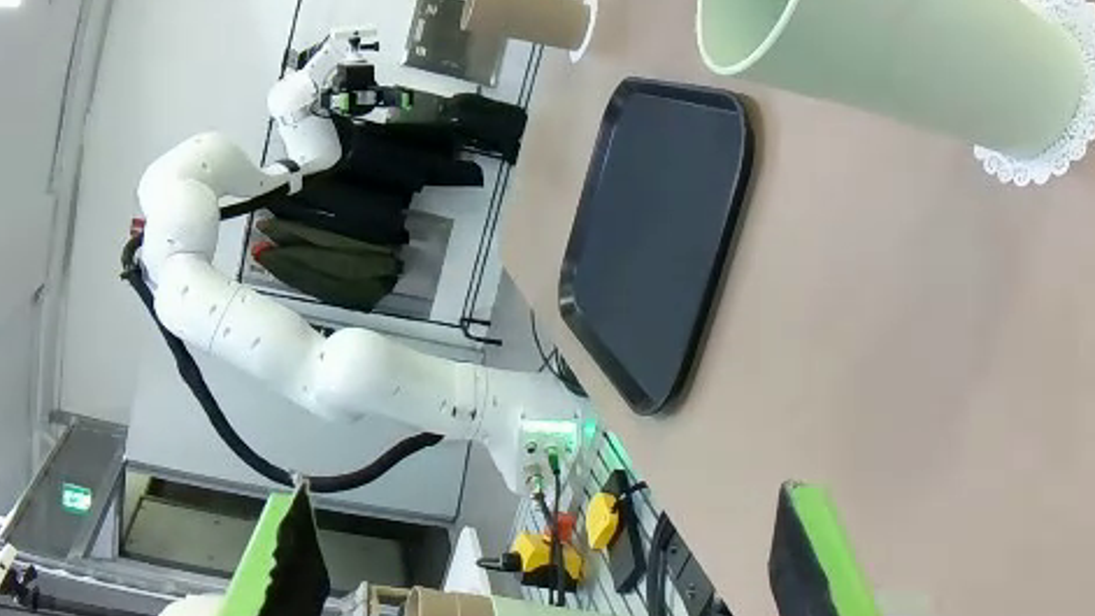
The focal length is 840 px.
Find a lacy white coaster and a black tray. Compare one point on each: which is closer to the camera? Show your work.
Lacy white coaster: at (1065, 8), depth ≈ 32.0 cm
Black tray: at (673, 154), depth ≈ 72.6 cm
Compare the depths: 32.0 < 72.6
Answer: lacy white coaster
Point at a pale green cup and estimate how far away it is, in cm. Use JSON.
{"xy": [828, 1], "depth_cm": 26.5}
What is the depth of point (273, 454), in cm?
462.2
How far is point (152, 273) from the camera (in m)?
1.116
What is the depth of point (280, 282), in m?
4.523
